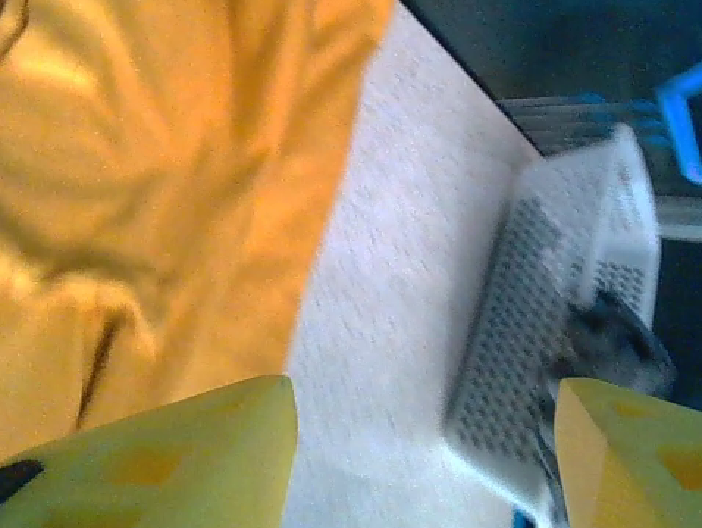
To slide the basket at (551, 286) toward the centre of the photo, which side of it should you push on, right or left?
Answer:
right
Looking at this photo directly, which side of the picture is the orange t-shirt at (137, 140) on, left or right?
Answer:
left
